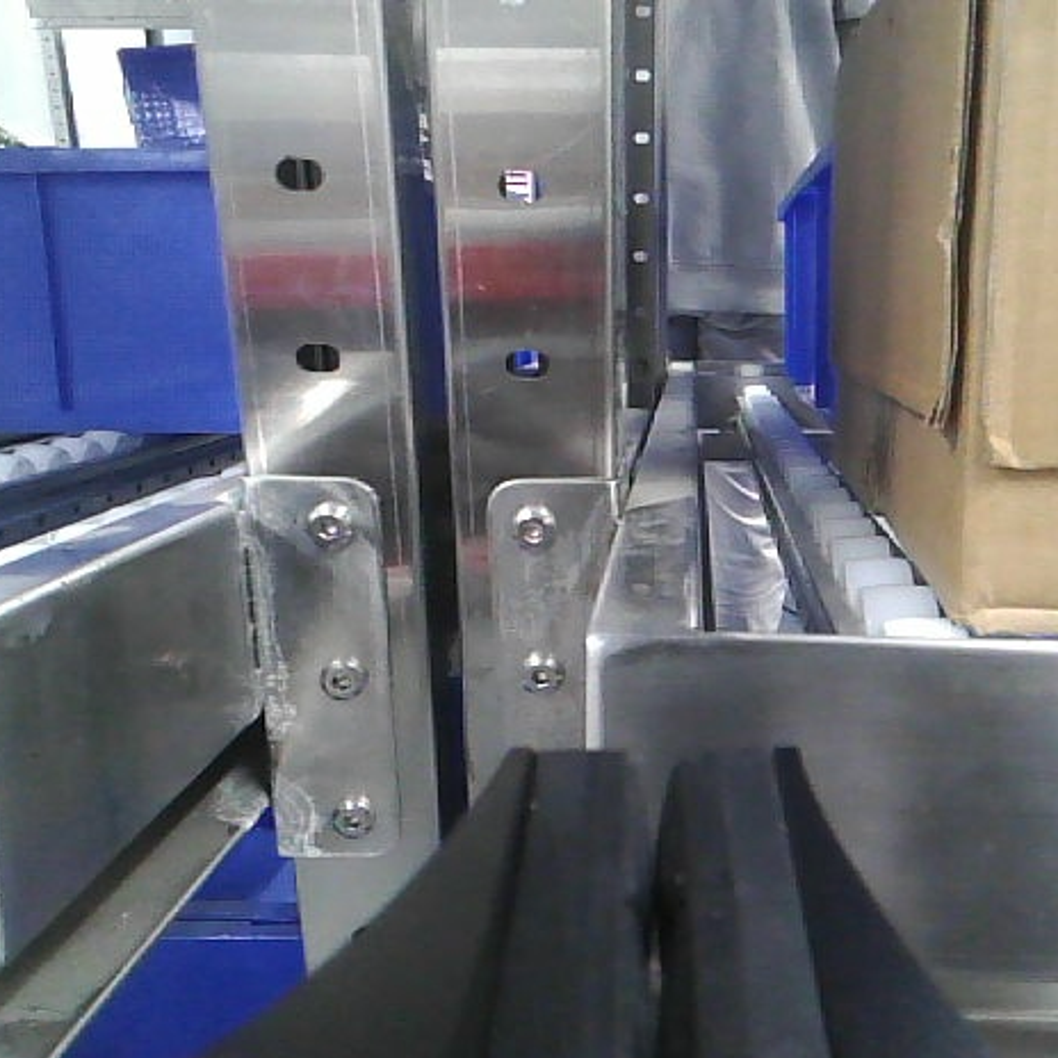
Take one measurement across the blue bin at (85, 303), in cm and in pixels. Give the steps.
Actual size: about 16.7 cm
Opposite edges: (85, 151), (85, 427)
Apparent size = 427 - 151 = 276 px
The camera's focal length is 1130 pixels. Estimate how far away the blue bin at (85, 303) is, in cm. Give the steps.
Distance = focal length * actual size / apparent size = 1130 * 16.7 / 276 = 68.4 cm
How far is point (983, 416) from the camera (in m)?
0.270
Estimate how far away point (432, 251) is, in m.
0.323
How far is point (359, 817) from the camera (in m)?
0.366
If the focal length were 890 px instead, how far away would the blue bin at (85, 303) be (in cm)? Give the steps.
Distance = focal length * actual size / apparent size = 890 * 16.7 / 276 = 53.9 cm
